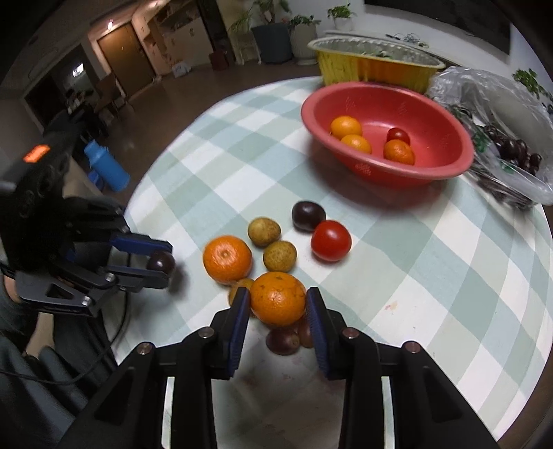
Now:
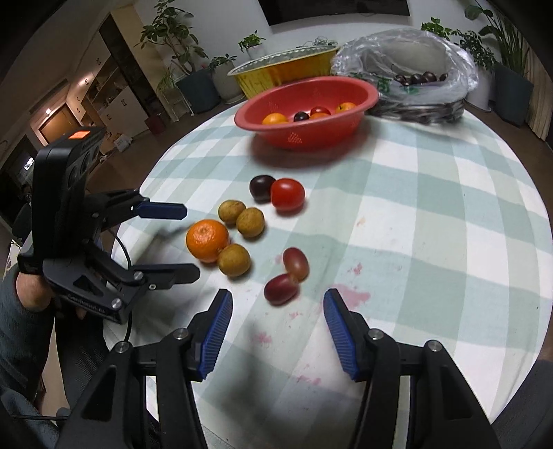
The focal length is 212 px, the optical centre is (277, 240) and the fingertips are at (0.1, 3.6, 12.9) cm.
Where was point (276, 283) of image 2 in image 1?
[281, 338]
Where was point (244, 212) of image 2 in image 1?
[276, 245]
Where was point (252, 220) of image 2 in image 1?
[282, 262]
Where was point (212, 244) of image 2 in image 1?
[231, 273]
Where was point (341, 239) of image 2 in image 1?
[363, 318]
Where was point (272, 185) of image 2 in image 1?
[318, 224]
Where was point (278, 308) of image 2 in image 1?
[278, 356]
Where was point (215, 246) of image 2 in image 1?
[232, 275]
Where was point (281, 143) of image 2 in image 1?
[345, 163]
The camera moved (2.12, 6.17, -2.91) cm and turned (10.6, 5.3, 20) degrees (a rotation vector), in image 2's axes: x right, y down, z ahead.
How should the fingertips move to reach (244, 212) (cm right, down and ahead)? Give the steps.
Same point in image 1: (276, 245)
Lens distortion: small
Corrected for the turn = (276, 245) rotated by (-10.6, -5.3, -20) degrees = (265, 288)
Disparity in y = 288 − 212 = 76 px
Pixels from centre = 288 − 240 = 48 px
Depth = (focal length × move down − pixels from centre × move ahead) / disparity = (212 × 6.17 − 48 × (-2.91)) / 76 = (1308.04 − (-139.68)) / 76 = 1447.72 / 76 = 19.0 cm
Right of the camera = (x − centre x) × depth / focal length = (244 − 277) × 19.0 / 212 = -3.0 cm
Down from the camera = (y − centre y) × depth / focal length = (212 − 240) × 19.0 / 212 = -2.5 cm
From the fingertips = (right, down, depth) − fingertips = (-3.0, -2.5, 19.0) − (0.1, 3.6, 12.9) = (-3.1, -6.1, 6.1) cm
Between the fingers? no
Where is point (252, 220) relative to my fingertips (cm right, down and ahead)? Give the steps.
Same point in image 1: (282, 262)
Lens distortion: small
Corrected for the turn = (282, 262) rotated by (-10.6, -5.3, -20) degrees = (277, 302)
Disparity in y = 302 − 220 = 82 px
Pixels from centre = 302 − 240 = 62 px
Depth = (focal length × move down − pixels from centre × move ahead) / disparity = (212 × 6.17 − 62 × (-2.91)) / 82 = (1308.04 − (-180.42)) / 82 = 1488.46 / 82 = 18.2 cm
Right of the camera = (x − centre x) × depth / focal length = (252 − 277) × 18.2 / 212 = -2.1 cm
Down from the camera = (y − centre y) × depth / focal length = (220 − 240) × 18.2 / 212 = -1.7 cm
From the fingertips = (right, down, depth) − fingertips = (-2.1, -1.7, 18.2) − (0.1, 3.6, 12.9) = (-2.2, -5.3, 5.3) cm
Between the fingers? no
